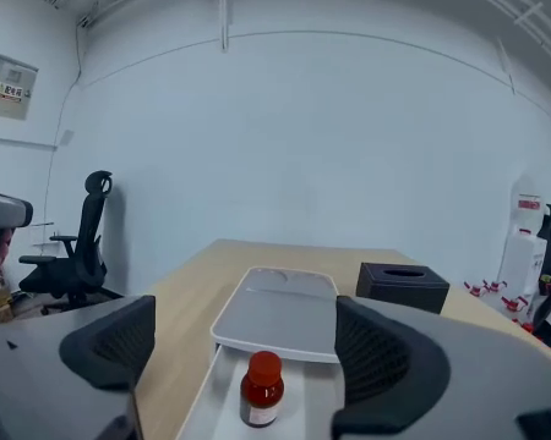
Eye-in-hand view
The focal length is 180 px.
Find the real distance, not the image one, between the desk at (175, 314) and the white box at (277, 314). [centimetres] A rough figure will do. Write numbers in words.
twenty-four centimetres

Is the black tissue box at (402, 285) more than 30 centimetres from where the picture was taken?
yep

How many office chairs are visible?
There is one office chair.

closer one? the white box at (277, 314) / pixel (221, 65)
the white box at (277, 314)

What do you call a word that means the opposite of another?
An antonym

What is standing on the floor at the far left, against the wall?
It is a black office chair with a headrest.

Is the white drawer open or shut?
Open

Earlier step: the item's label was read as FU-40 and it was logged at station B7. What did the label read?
The label read FU-40.

